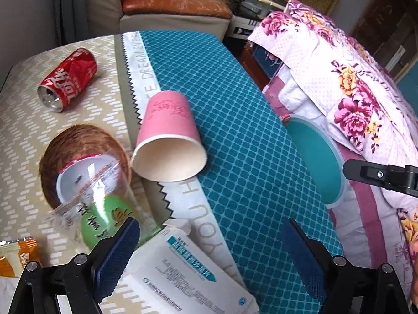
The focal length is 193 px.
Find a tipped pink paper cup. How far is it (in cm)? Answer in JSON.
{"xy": [168, 140], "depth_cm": 16.6}
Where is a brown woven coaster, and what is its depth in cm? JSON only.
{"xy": [68, 147], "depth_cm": 16.9}
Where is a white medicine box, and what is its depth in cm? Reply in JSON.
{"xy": [192, 282], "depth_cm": 14.6}
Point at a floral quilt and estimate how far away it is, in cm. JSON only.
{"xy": [355, 90], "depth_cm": 38.6}
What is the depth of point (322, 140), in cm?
43.6
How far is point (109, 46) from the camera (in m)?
0.297
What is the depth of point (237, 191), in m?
0.227
